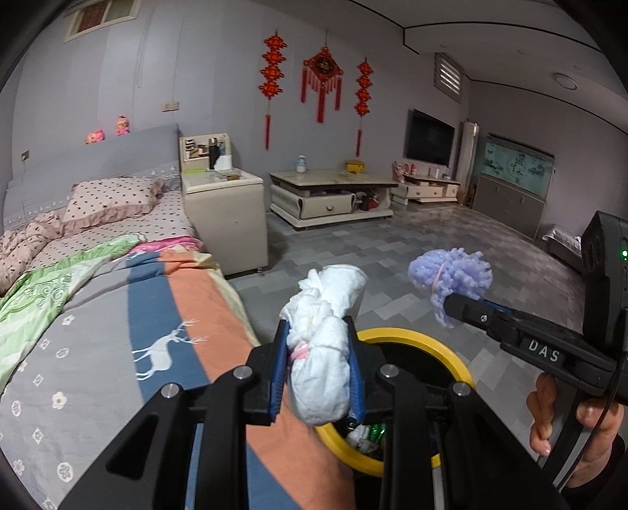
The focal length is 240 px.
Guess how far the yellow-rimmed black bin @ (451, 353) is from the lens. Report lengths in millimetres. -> approximately 368 millimetres
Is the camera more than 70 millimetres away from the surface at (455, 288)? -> yes
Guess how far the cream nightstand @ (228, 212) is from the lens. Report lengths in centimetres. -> approximately 124.6 centimetres
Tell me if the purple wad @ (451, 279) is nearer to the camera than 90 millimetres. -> no
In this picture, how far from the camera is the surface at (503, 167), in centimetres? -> approximately 338.6 centimetres
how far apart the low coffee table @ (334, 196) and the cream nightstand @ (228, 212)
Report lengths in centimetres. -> approximately 121.2 centimetres
